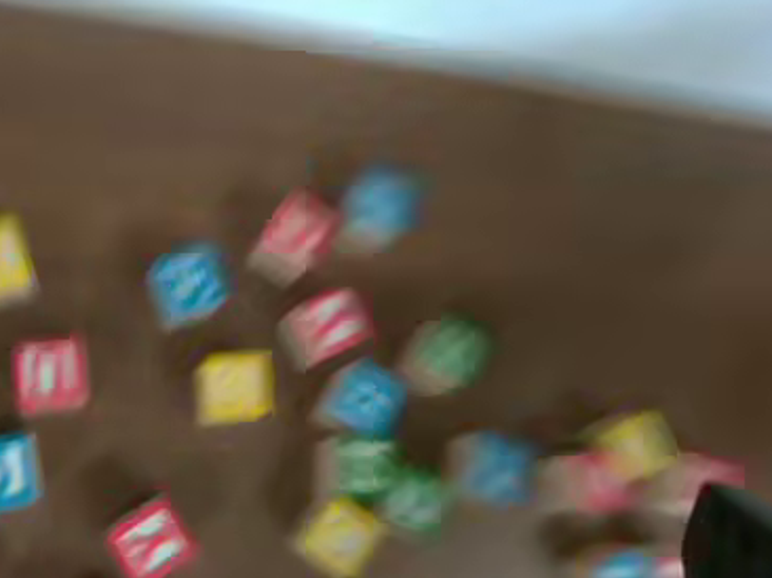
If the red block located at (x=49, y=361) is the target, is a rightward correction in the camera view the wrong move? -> yes
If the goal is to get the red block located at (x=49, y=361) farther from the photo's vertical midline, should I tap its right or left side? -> right
